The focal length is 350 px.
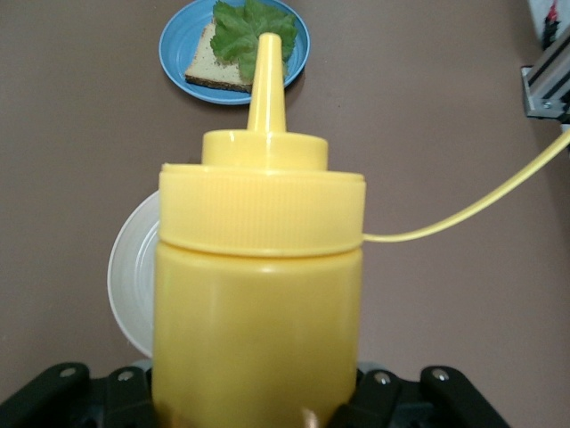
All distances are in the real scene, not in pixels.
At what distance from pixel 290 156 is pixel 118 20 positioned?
556mm

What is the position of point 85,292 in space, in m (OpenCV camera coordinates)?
(-0.207, 0.079, 0.350)

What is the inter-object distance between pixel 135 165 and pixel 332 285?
386mm

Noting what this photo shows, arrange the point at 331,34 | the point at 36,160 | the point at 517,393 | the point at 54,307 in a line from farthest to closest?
the point at 331,34 → the point at 36,160 → the point at 54,307 → the point at 517,393

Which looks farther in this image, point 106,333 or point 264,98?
point 106,333

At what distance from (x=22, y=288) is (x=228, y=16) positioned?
1.316 feet

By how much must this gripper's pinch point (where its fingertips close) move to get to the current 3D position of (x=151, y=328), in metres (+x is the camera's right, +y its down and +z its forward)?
(-0.119, 0.048, 0.164)

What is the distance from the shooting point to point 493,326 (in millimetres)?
345

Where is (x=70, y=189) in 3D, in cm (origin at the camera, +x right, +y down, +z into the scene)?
(-25.0, -3.0, 39.5)

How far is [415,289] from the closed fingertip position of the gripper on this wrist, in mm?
243

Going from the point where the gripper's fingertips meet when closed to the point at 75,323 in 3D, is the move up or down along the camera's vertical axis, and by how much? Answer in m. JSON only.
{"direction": "down", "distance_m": 0.047}

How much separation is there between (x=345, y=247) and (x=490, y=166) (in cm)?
41.3

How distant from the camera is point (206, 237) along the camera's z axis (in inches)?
3.03

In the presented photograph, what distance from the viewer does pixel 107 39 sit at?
19.13 inches

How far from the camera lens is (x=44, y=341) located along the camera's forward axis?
33.2 centimetres

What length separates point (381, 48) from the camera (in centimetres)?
48.9

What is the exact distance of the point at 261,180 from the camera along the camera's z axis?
75 mm

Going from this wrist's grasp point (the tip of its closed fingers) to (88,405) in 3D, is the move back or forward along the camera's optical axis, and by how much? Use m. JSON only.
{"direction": "back", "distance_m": 0.066}

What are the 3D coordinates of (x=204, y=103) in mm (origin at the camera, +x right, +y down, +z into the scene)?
(-107, -144, 445)

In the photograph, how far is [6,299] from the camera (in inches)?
13.63

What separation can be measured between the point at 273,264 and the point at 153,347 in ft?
0.149

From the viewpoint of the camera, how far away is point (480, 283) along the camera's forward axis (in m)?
0.362

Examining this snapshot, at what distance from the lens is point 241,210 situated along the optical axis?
7.5 centimetres

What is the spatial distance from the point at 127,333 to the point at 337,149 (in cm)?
30.1

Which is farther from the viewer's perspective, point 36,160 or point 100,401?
point 36,160

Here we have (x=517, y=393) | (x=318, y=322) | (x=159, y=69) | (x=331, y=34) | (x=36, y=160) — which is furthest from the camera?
(x=331, y=34)
